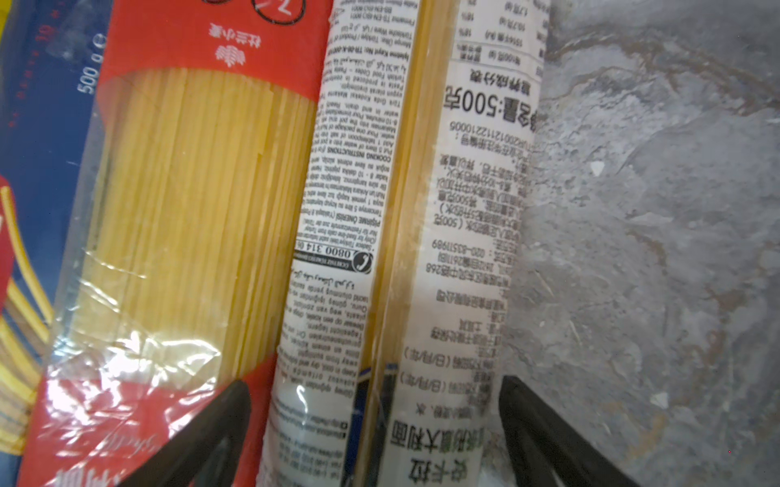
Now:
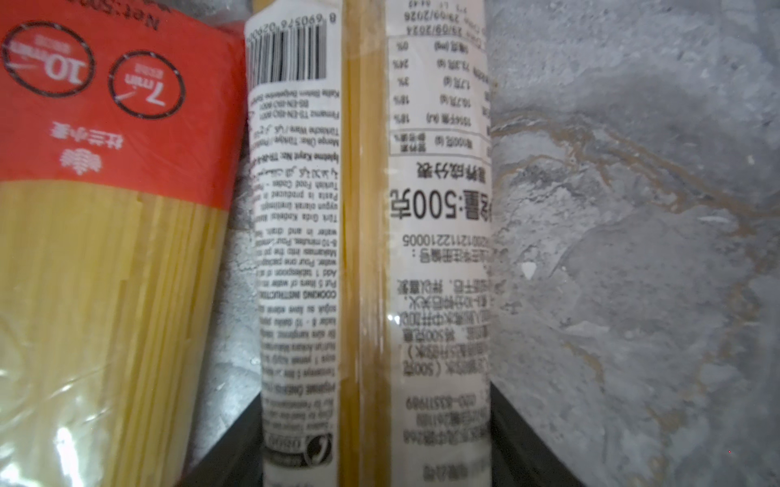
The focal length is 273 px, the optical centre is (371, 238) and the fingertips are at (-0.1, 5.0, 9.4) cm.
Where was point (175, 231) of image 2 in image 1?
[296, 118]
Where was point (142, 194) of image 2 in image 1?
[273, 86]
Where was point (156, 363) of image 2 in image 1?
[280, 227]
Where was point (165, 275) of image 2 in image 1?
[288, 154]
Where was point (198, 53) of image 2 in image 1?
out of view
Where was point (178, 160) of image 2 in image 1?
[300, 61]
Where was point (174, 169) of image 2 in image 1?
[297, 68]
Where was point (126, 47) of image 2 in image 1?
out of view
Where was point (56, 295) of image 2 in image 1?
[210, 163]
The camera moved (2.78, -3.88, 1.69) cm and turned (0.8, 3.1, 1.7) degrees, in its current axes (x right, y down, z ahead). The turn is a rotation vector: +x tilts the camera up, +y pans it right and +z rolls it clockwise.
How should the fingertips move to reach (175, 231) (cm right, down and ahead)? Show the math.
Same point in image 1: (296, 118)
Lens distortion: small, but non-square pixels can throw off triangulation
Estimated depth ≈ 8.9 cm
Right of the camera = (x - centre x) * depth / focal length = (175 - 371) * 8.9 / 273 = -6.4 cm
Down from the camera = (y - centre y) * depth / focal length = (231 - 238) * 8.9 / 273 = -0.2 cm
From the fingertips = (right, down, depth) - fingertips = (-6.4, -0.2, 8.9) - (-0.1, 5.0, 9.4) = (-6.3, -5.2, -0.5) cm
Would closing now pinch that exact spot? no
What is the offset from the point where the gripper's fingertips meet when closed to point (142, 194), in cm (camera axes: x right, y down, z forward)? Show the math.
Same point in image 1: (273, 86)
Lens distortion: small
With the camera's turn undone = (273, 86) rotated by (-0.8, -3.1, -1.7) degrees = (252, 91)
Shift in x = 252 - 142 = 110 px
Pixels from centre = 252 - 371 = -119 px
Depth = (focal length * move right - pixels from centre * move ahead) / shift = (273 * 2.78 - (-119) * 1.69) / 110 = (758.94 - (-201.11)) / 110 = 960.05 / 110 = 8.7 cm
Right of the camera = (x - centre x) * depth / focal length = (142 - 371) * 8.7 / 273 = -7.3 cm
Down from the camera = (y - centre y) * depth / focal length = (194 - 238) * 8.7 / 273 = -1.4 cm
From the fingertips = (right, down, depth) - fingertips = (-7.3, -1.4, 8.7) - (-0.1, 5.0, 9.4) = (-7.2, -6.4, -0.7) cm
Would closing now pinch that exact spot? no
